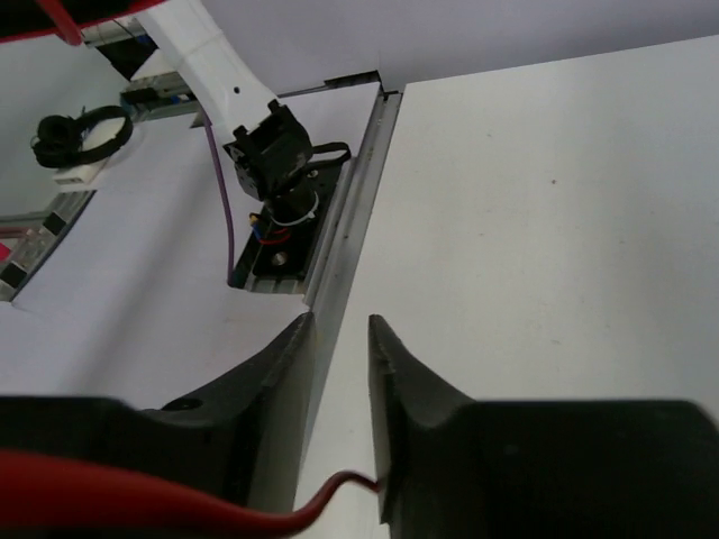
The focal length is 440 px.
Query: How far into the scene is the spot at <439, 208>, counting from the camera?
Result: 51.4 centimeters
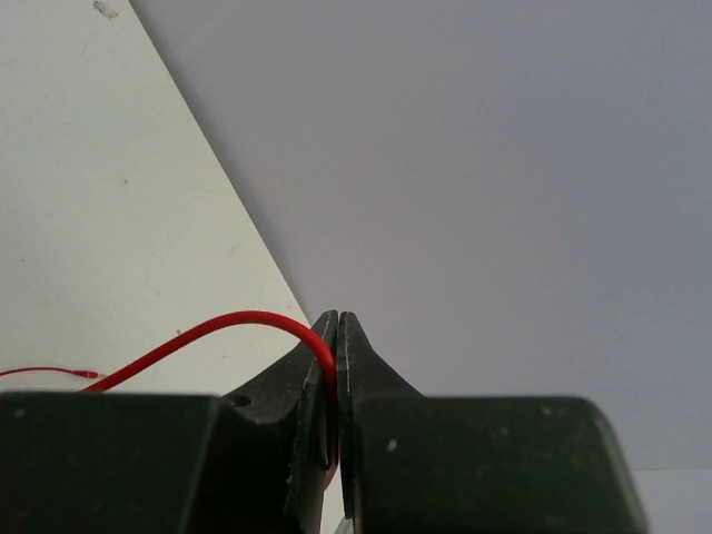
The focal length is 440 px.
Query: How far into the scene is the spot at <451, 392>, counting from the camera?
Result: 69.4 centimeters
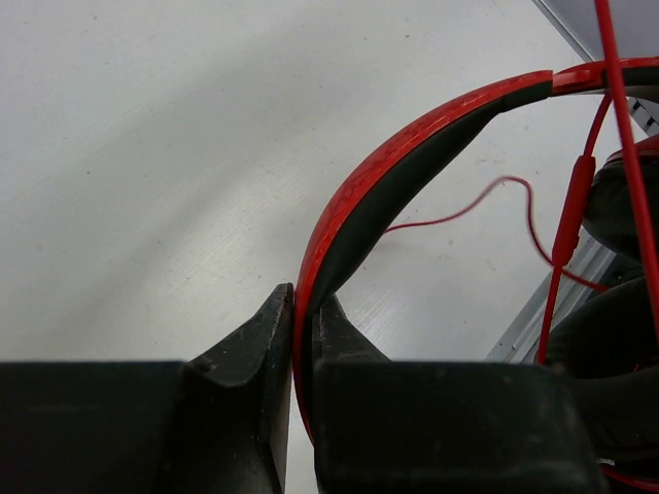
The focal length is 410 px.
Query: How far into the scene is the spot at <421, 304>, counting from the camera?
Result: 39.4 centimeters
